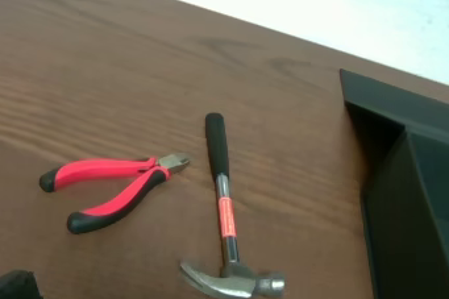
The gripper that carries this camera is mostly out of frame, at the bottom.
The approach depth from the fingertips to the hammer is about 13 cm.
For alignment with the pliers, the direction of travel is left.
